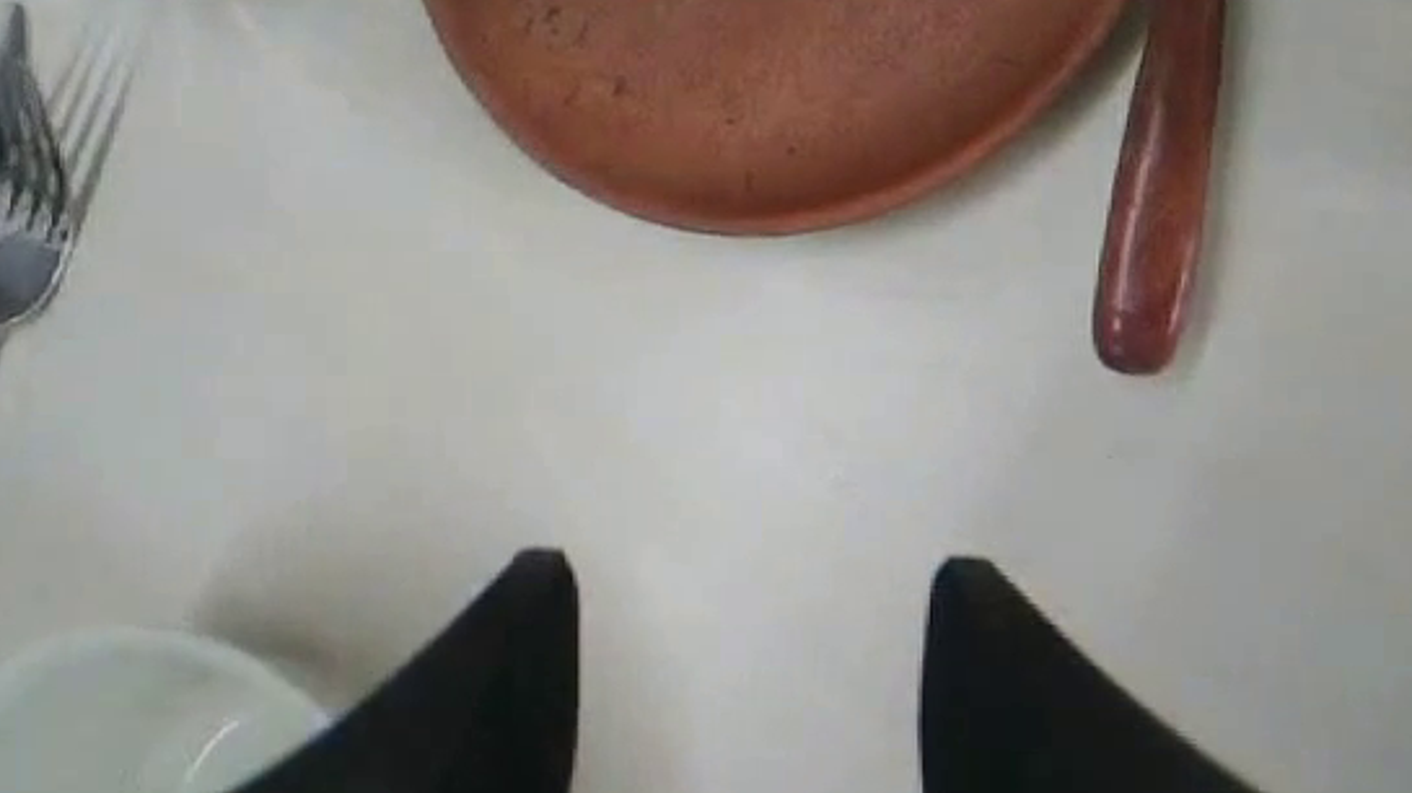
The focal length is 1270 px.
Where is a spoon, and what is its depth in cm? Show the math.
Location: (1174, 94)
Edge pixels: (1142, 55), (1224, 68)
Span in pixels = √((1224 - 1142)² + (68 - 55)²) = 83 px
Actual span ≈ 1.4 cm
Depth = focal length · actual span / span in pixels = 1270 · 1.4 / 83 = 21.4 cm
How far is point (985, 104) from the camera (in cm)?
22.5
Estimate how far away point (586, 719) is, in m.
0.27
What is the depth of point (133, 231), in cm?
29.7
